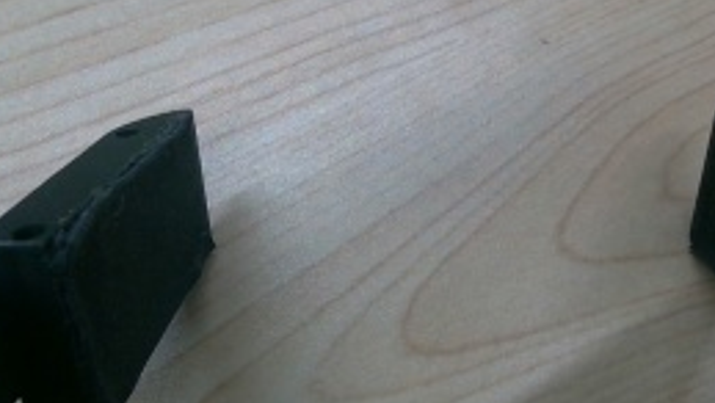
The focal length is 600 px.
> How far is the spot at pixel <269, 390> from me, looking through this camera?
94 mm
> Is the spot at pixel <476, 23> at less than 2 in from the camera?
no
